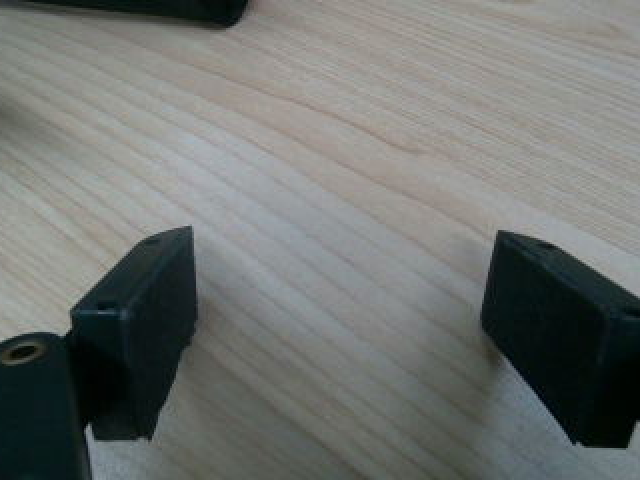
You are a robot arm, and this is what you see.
Would pixel column 325, row 283 be farther from the viewpoint than pixel column 249, row 91?
[A] No [B] Yes
[A] No

Would pixel column 327, row 177 be farther from the viewpoint than pixel column 455, row 425?
[A] No [B] Yes
[B] Yes

depth from camera for pixel column 43, row 55
[A] 144 millimeters [B] 79 millimeters
[A] 144 millimeters

How far apart, point to point, are pixel column 455, row 425 and pixel column 249, row 91?
[A] 112 millimeters [B] 217 millimeters
[A] 112 millimeters

For this image, determine the depth of pixel column 301, row 69.
[A] 35 millimeters [B] 146 millimeters [C] 298 millimeters [D] 72 millimeters
[B] 146 millimeters

How long would a straight line from pixel column 531, row 105 to pixel column 43, row 55 be?
[A] 165 millimeters [B] 85 millimeters
[A] 165 millimeters

